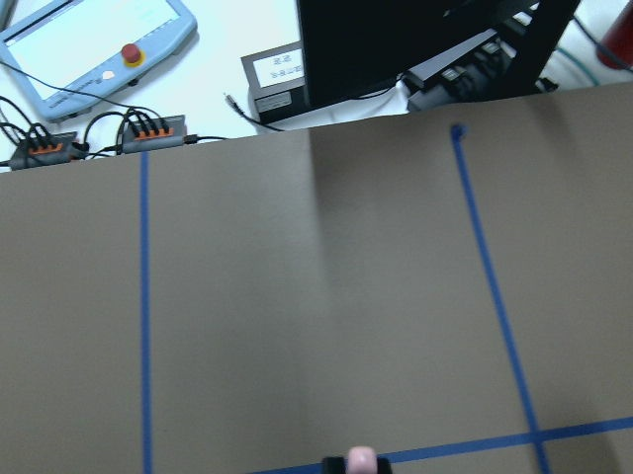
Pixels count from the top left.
| the point at (94,210) depth | 57.7 cm |
| measured depth of the point at (402,418) | 47.6 cm |
| the point at (509,327) observed depth | 49.9 cm |
| depth reading for the point at (228,390) | 49.5 cm |
